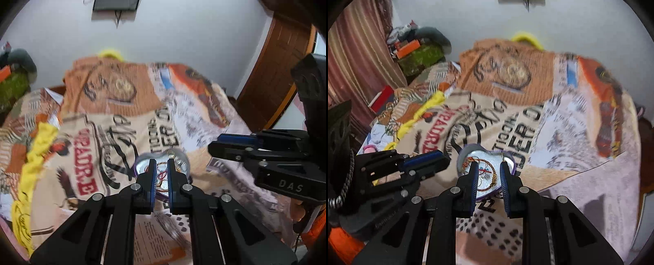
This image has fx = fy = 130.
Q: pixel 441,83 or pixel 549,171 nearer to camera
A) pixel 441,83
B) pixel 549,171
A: B
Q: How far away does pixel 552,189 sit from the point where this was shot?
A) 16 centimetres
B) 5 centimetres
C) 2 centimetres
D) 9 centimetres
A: A
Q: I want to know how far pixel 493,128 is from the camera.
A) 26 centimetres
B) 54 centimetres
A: A
